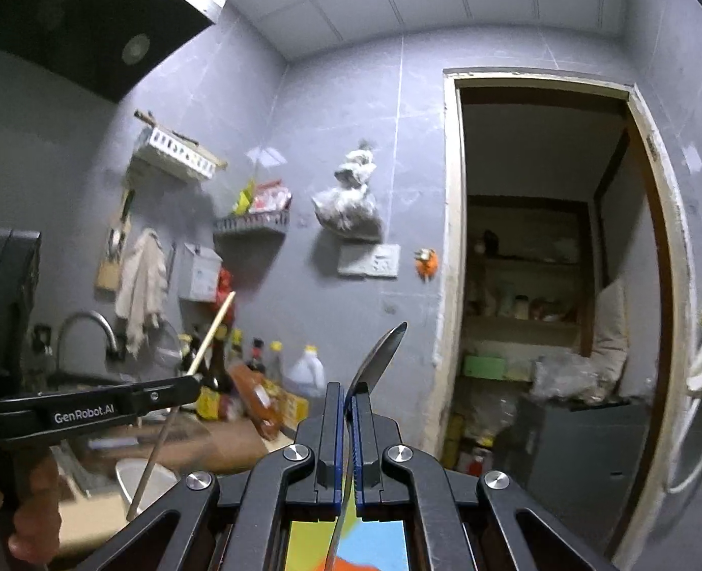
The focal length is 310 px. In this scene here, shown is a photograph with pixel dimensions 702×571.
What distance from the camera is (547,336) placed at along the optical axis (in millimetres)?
1701

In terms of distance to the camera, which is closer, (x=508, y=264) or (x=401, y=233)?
(x=401, y=233)

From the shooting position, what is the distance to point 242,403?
746mm

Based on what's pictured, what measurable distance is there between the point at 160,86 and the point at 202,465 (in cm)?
106.3

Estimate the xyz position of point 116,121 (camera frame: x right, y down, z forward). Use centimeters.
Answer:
(-65.6, -48.7, 61.2)

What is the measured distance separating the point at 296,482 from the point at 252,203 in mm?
1033

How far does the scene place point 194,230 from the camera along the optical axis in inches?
36.56

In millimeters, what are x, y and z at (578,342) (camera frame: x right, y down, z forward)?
(1426, 321, 1553)

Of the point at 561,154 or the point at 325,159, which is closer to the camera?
the point at 325,159

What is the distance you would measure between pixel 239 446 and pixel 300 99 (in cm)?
127.6

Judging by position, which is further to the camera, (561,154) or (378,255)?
(561,154)

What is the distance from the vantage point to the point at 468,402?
176.5 cm

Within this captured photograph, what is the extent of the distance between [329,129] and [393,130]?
0.252 meters

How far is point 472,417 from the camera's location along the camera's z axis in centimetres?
173.0

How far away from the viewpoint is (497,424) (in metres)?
1.632

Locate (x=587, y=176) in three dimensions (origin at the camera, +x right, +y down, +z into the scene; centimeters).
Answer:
(147.1, -71.0, 145.6)

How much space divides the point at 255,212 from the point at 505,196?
5.716 ft

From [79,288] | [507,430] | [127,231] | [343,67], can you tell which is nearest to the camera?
[79,288]

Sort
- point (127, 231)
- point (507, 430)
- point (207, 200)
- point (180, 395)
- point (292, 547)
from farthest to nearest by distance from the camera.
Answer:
point (507, 430)
point (207, 200)
point (127, 231)
point (292, 547)
point (180, 395)

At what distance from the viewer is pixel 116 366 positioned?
66.4cm

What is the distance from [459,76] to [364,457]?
1193 millimetres

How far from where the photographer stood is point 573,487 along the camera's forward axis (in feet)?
2.402

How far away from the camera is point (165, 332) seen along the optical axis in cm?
82.9
